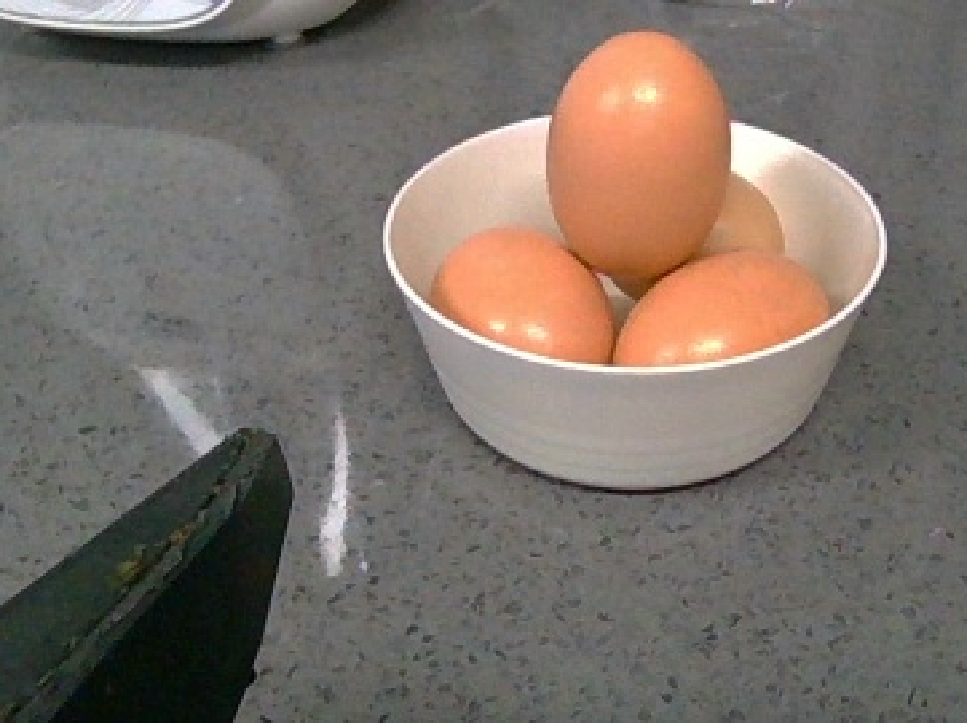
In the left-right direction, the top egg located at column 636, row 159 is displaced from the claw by four millimetres left.
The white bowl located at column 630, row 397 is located one hundred eleven millimetres from the end effector's fingertips.
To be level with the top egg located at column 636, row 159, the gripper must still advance one hundred thirty-three millimetres.
